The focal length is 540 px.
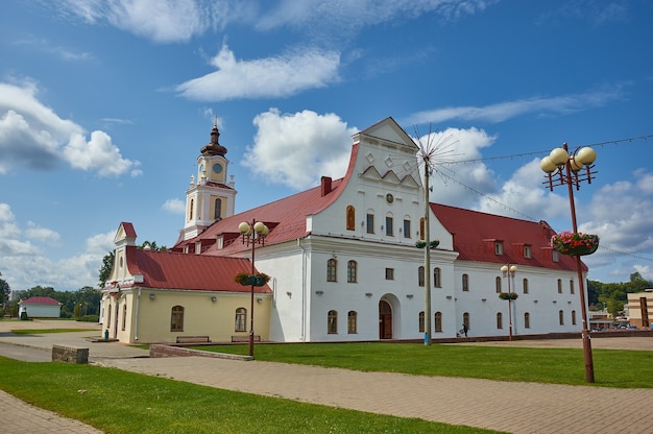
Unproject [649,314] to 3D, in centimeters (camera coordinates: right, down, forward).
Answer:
(4349, 1314, 7325)

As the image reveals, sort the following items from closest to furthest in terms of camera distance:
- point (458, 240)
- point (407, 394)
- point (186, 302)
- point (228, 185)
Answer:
point (407, 394), point (186, 302), point (458, 240), point (228, 185)

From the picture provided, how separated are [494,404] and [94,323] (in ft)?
248

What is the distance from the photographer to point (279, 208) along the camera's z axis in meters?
45.8

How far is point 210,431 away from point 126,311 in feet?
94.2

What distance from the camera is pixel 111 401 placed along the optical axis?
1093 cm

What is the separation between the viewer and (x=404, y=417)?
912cm

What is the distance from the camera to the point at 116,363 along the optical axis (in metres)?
19.5

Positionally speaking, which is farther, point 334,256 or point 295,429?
point 334,256

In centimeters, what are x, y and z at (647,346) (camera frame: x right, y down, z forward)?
(1644, 666, 2788)

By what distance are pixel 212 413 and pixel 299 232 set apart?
27.0 meters

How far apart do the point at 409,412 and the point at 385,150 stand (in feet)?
102

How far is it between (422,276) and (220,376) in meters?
27.1

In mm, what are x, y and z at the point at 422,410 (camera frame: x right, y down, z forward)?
(1775, 3559, 10000)

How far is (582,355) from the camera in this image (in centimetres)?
2034

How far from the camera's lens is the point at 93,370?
16.1m

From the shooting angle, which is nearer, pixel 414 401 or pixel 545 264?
pixel 414 401

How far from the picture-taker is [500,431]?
26.3 feet

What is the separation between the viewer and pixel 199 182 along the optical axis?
58.8 metres

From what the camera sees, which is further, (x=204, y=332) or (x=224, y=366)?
(x=204, y=332)

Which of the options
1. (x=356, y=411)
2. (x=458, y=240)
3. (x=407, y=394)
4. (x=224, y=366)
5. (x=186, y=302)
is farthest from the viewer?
(x=458, y=240)

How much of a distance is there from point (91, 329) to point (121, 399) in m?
51.1

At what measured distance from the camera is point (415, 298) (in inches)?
1556
